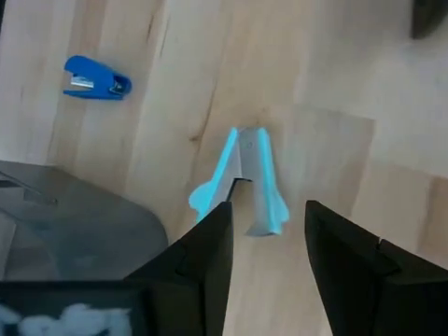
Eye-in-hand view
**Question:** Work out how far the teal staple remover at (264, 168) is from the camera's viewpoint.
a. 154 millimetres
b. 551 millimetres
c. 360 millimetres
d. 235 millimetres
**Answer:** a

**Question:** depth from camera for point (271, 56)
a. 322 millimetres
b. 161 millimetres
**Answer:** b

**Question:** Along the viewing direction, how far away is point (444, 103)?
a. 130 millimetres
b. 267 millimetres
c. 550 millimetres
**Answer:** a

**Question:** Find the depth of point (368, 89).
a. 143 millimetres
b. 87 millimetres
**Answer:** a

